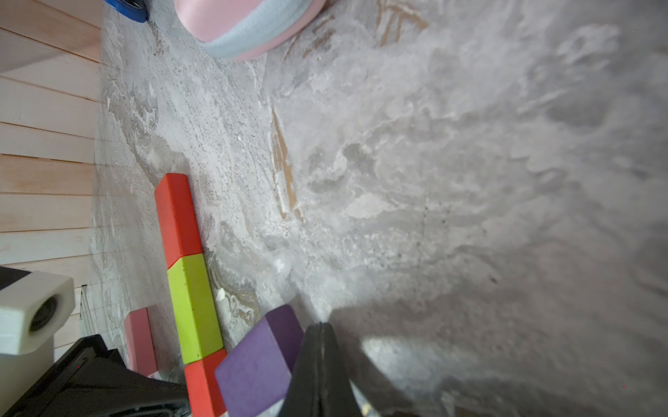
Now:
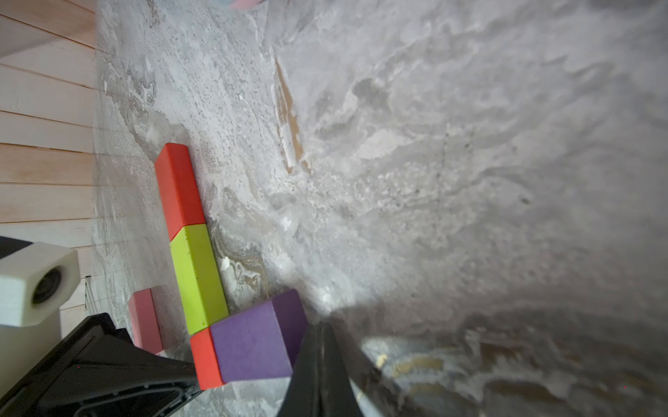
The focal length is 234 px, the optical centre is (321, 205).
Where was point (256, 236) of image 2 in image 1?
[251, 273]
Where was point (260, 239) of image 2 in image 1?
[254, 276]
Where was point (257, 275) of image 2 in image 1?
[251, 311]
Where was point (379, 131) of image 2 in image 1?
[366, 194]
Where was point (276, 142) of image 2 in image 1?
[271, 187]
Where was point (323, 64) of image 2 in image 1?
[316, 122]
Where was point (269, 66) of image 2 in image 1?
[266, 114]
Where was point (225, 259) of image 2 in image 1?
[221, 290]
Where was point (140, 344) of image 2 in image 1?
[134, 364]
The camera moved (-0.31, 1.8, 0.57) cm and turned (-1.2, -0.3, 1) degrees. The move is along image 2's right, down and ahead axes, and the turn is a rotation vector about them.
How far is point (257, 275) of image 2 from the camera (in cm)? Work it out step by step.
Same point in image 1: (251, 311)
Lens distortion: small, but non-square pixels can throw off triangulation
Depth by eye ≈ 12.8 cm
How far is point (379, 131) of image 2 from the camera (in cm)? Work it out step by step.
Same point in image 1: (366, 194)
Lens distortion: small
With the camera's turn undone = (366, 194) rotated by (1.2, 0.3, -1) degrees = (367, 188)
Shift in y = 188 - 131 = 57 px
Pixels from centre = 188 - 205 = -17 px
Depth = (focal length * move down - pixels from centre * move ahead) / shift = (234 * 1.8 - (-17) * 0.57) / 57 = (421.2 - (-9.69)) / 57 = 430.89 / 57 = 7.6 cm
